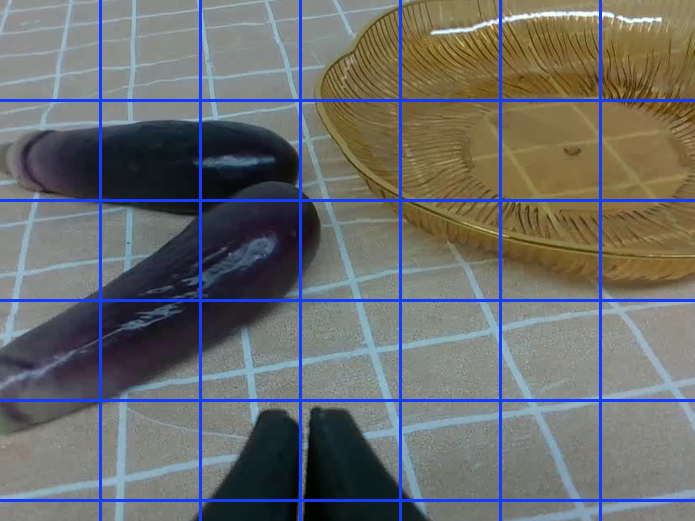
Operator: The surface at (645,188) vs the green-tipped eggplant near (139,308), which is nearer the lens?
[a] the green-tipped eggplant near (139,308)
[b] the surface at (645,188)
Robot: [a] the green-tipped eggplant near (139,308)
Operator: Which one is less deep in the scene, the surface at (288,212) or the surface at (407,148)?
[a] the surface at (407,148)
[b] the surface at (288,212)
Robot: [b] the surface at (288,212)
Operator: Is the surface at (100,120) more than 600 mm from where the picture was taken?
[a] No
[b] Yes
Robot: [a] No
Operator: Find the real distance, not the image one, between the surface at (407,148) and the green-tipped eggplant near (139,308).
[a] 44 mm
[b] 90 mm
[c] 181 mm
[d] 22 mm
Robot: [c] 181 mm
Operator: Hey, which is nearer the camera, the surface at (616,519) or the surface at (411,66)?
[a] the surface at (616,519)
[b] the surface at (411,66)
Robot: [a] the surface at (616,519)
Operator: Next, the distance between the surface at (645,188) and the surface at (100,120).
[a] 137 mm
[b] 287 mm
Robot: [b] 287 mm
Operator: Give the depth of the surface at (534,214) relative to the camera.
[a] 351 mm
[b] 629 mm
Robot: [a] 351 mm
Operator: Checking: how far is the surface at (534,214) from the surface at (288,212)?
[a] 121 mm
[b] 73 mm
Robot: [a] 121 mm
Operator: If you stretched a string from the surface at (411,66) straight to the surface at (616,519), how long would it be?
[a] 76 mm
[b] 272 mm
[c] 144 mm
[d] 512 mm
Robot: [b] 272 mm
